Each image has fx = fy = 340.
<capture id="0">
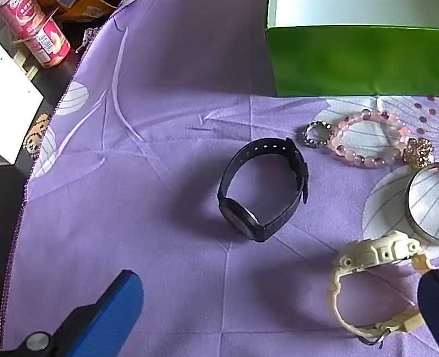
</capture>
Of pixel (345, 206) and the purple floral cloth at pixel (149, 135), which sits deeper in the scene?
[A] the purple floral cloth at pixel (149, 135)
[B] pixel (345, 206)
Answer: [A] the purple floral cloth at pixel (149, 135)
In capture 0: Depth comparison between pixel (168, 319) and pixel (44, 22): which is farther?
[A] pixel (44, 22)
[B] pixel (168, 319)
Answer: [A] pixel (44, 22)
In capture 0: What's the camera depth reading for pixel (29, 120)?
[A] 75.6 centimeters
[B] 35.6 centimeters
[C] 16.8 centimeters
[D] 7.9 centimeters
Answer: [B] 35.6 centimeters
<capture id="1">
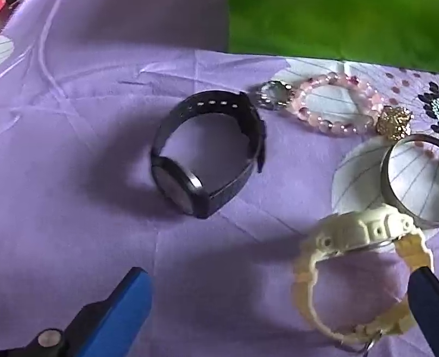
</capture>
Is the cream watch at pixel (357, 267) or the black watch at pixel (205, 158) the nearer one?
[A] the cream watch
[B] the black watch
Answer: [A] the cream watch
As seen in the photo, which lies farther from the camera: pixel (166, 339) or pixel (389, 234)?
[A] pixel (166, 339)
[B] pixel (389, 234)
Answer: [A] pixel (166, 339)
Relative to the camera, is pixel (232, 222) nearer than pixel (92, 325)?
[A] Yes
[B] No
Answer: [B] No
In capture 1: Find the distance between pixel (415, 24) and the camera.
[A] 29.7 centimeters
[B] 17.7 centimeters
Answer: [B] 17.7 centimeters
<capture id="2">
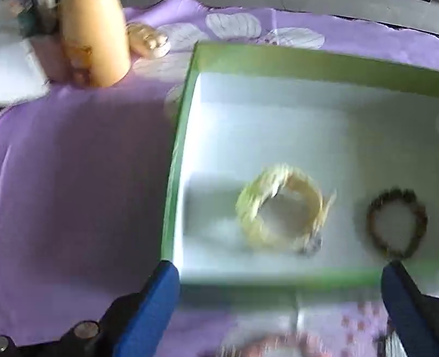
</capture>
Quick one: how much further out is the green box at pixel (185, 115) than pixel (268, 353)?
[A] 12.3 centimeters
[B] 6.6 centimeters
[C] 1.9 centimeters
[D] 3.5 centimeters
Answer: [D] 3.5 centimeters
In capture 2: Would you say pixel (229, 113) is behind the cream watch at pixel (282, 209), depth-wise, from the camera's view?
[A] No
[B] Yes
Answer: [B] Yes
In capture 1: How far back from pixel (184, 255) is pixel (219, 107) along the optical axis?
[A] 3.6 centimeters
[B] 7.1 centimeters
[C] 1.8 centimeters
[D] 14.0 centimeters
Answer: [A] 3.6 centimeters
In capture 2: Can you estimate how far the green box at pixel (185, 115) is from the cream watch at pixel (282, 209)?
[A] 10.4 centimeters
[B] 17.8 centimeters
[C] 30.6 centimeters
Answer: [A] 10.4 centimeters
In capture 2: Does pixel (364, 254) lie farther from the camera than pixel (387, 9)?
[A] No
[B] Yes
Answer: [A] No
